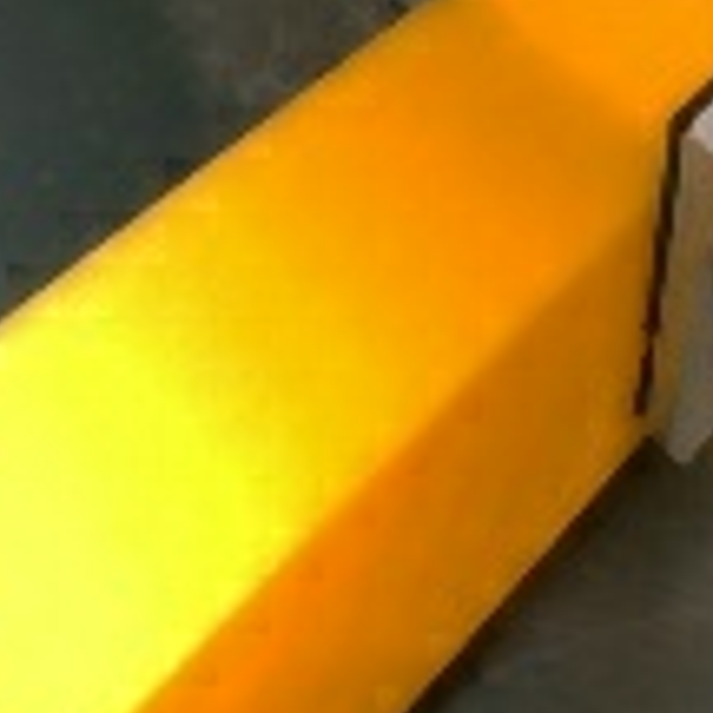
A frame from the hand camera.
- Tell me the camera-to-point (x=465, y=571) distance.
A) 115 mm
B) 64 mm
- A)
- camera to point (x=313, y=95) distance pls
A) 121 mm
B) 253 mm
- A)
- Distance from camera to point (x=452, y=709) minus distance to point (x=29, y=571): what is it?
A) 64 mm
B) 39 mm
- B)
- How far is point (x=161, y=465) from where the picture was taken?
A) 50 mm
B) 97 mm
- B)
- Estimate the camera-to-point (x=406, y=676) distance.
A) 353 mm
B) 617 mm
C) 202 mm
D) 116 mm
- D)
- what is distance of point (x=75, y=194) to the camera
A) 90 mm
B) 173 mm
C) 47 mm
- B)
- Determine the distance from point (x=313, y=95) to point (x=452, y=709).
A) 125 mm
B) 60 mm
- B)
